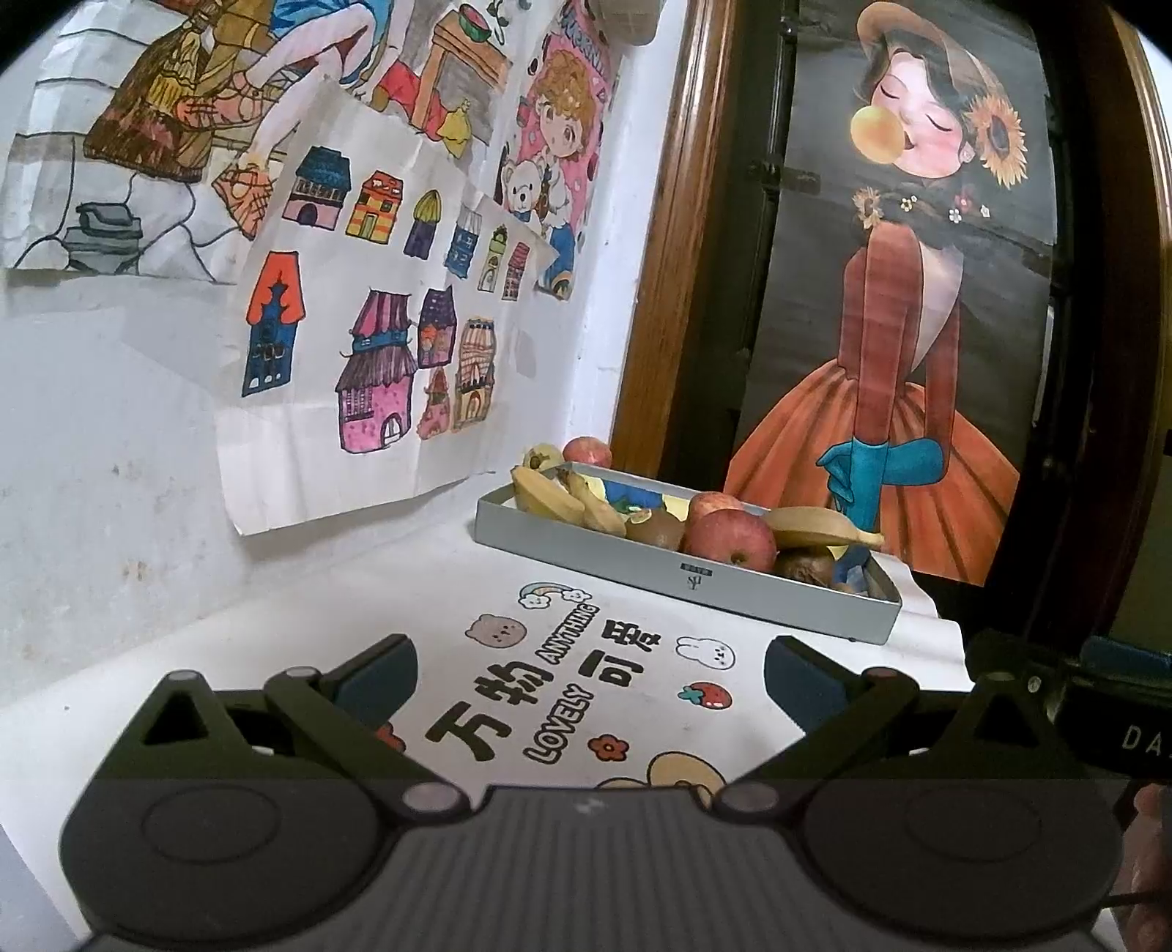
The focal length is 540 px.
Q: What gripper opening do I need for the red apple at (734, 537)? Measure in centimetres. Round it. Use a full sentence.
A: The width of the red apple at (734, 537) is 4 cm.
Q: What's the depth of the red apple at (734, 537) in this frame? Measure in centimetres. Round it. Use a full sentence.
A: Along the camera's viewing axis, the red apple at (734, 537) is 39 cm out.
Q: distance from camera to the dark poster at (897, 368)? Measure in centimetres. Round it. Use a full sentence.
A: The dark poster at (897, 368) lies at roughly 85 cm from the camera.
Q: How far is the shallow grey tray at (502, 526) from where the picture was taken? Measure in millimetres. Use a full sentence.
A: The shallow grey tray at (502, 526) has a depth from the camera of 434 mm.
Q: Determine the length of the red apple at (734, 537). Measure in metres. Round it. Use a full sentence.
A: The length of the red apple at (734, 537) is about 0.07 m.
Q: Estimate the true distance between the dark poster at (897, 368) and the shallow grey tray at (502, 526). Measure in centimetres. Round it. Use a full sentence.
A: Measured in 3D, the distance from the dark poster at (897, 368) to the shallow grey tray at (502, 526) is 79 cm.
